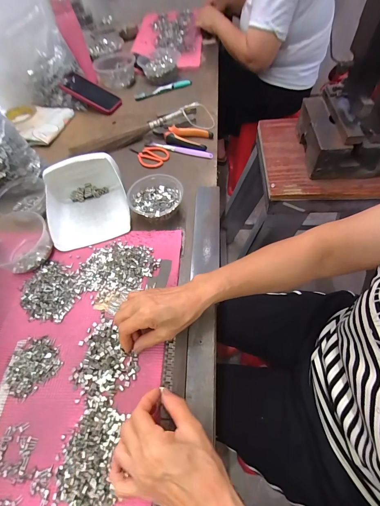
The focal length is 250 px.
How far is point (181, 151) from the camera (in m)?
0.621
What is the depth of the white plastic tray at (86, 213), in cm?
49.5
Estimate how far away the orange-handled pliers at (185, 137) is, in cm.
64.1
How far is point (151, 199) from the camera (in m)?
0.482
